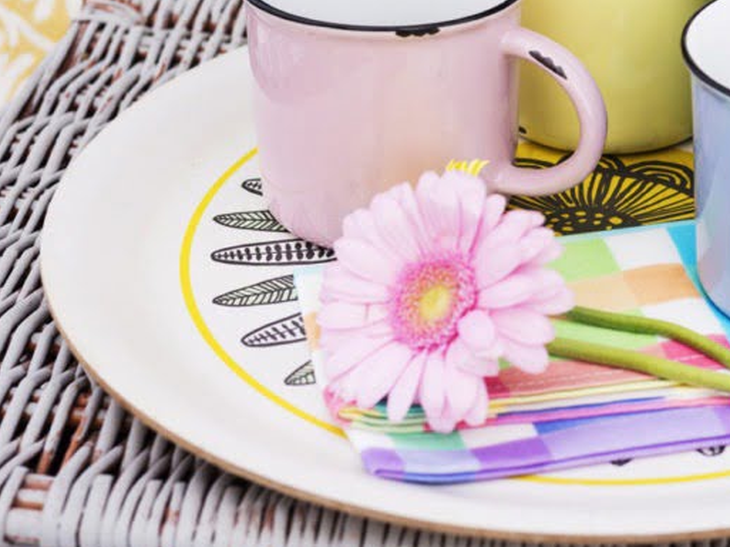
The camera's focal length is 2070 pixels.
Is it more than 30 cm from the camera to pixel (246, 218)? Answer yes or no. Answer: Yes.
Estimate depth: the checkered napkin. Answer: 58.1 cm.
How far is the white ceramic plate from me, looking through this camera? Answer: 56.8 cm.
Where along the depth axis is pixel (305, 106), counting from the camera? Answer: 61.4 cm.
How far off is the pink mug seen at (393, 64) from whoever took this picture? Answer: 60.1 cm.
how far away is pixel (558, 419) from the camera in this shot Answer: 57.7 cm.
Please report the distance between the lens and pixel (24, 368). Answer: 61.5 cm.
